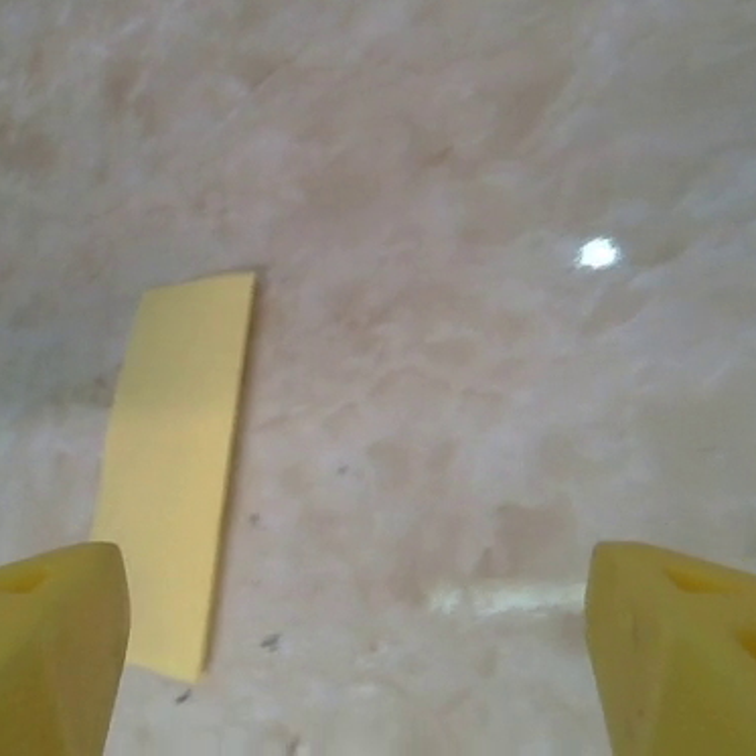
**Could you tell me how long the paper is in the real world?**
188 millimetres.

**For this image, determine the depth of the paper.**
395 millimetres.

